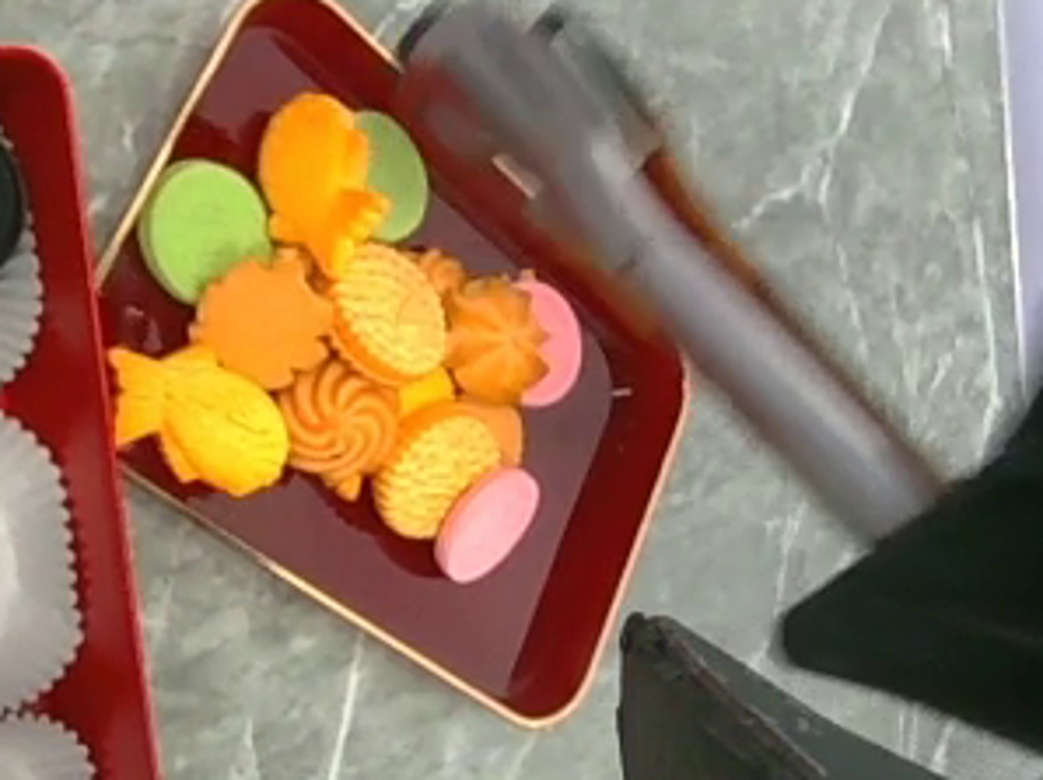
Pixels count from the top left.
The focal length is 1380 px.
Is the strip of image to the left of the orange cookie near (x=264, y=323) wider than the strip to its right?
no

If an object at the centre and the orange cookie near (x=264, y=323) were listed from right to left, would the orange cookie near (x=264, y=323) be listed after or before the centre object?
after

